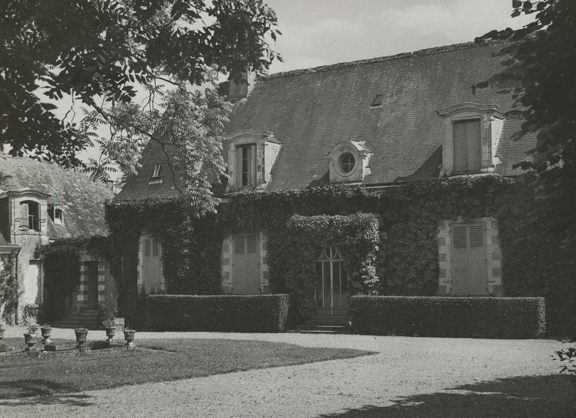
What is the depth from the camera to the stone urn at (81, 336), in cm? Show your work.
Edge pixels: (81, 327), (81, 348)
Real size across the line of sight: about 37.8 cm
Size in pixels = 348 - 327 = 21 px
Focal length: about 730 px
Depth = focal length * real size / size in pixels = 730 * 37.8 / 21 = 1314.0 cm
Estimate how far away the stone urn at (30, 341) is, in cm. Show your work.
Edge pixels: (28, 332), (28, 350)
Real size across the line of sight: about 33.8 cm
Size in pixels = 350 - 332 = 18 px
Depth = focal length * real size / size in pixels = 730 * 33.8 / 18 = 1370.8 cm
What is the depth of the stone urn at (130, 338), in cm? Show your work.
Edge pixels: (129, 329), (131, 348)
Real size across the line of sight: about 37.2 cm
Size in pixels = sqrt((131 - 129)^2 + (348 - 329)^2) = 19 px
Depth = focal length * real size / size in pixels = 730 * 37.2 / 19 = 1429.3 cm
